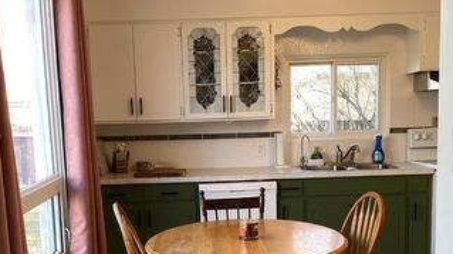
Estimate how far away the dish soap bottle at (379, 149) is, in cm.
443.2
